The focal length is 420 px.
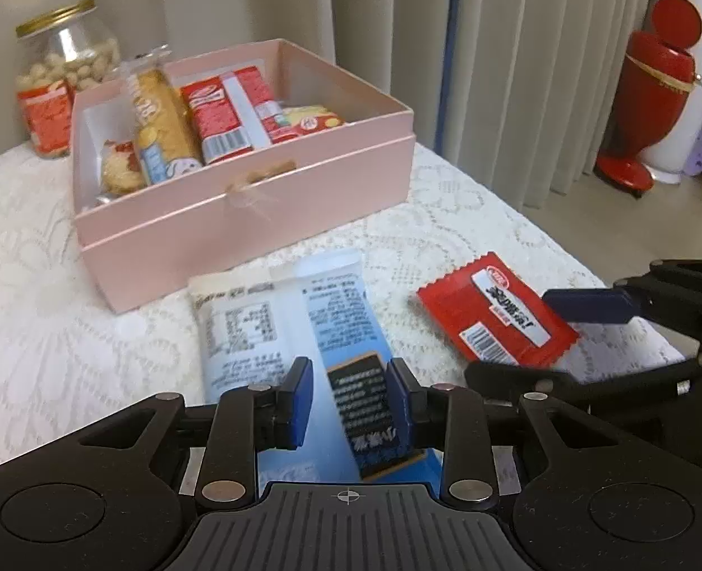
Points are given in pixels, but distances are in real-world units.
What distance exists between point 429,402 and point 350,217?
6.58 inches

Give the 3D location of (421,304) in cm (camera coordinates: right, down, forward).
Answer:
(3.7, 1.0, 21.9)

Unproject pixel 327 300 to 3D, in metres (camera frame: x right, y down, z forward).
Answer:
(-0.011, 0.007, 0.205)

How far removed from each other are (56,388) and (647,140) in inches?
61.91

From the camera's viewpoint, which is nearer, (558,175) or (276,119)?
(276,119)

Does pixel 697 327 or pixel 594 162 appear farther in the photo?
pixel 594 162

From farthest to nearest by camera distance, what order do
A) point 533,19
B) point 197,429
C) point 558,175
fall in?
point 558,175 → point 533,19 → point 197,429

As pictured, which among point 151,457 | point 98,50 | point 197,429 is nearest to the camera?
point 151,457

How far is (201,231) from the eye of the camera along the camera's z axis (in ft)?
0.664

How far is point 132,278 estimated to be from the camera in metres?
0.197

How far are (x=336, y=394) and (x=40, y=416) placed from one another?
0.152 m

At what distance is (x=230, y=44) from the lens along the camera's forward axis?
447 millimetres

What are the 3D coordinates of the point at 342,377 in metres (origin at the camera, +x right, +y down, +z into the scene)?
(-0.003, 0.038, 0.173)

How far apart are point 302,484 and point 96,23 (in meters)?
0.434

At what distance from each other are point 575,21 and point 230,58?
753mm

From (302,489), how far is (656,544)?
0.058 meters

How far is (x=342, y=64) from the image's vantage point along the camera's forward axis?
0.495 meters

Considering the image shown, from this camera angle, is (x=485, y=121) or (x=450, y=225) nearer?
(x=450, y=225)

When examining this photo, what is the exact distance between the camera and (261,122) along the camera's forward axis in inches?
9.66

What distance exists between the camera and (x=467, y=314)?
207 mm

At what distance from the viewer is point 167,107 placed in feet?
0.801

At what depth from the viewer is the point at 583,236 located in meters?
1.024

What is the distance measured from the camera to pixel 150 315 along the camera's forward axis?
0.208 metres
